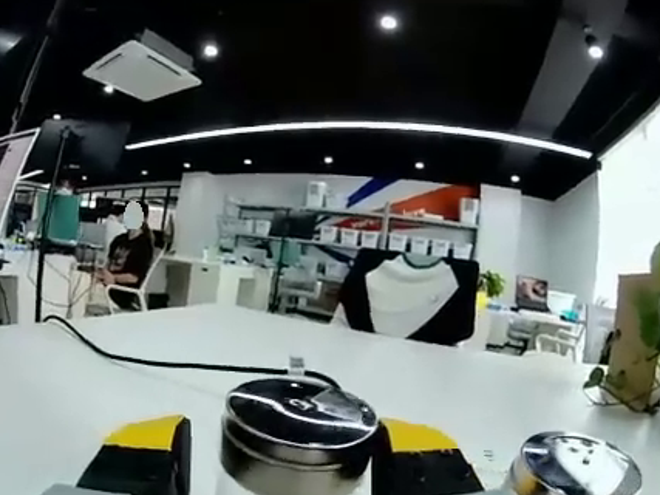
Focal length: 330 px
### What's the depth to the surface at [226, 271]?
about 3289 millimetres

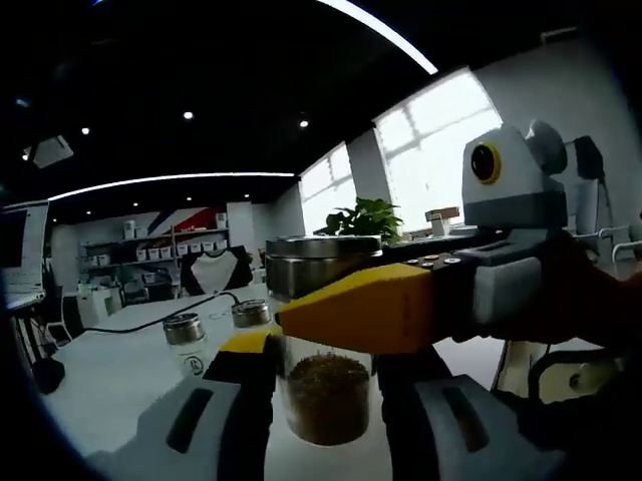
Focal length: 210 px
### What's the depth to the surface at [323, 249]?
about 78 millimetres

